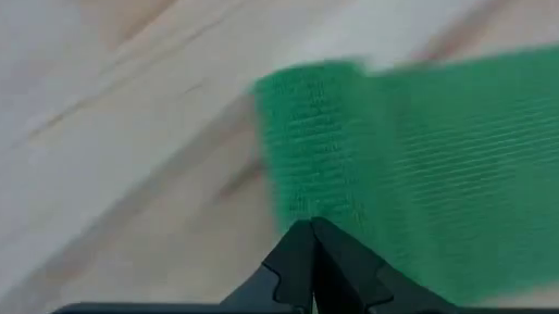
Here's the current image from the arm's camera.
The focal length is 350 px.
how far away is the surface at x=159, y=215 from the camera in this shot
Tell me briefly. 129 millimeters.
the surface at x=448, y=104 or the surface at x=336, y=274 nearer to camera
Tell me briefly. The nearer one is the surface at x=336, y=274.
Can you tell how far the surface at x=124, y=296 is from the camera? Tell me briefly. Somewhere near 127 millimeters.
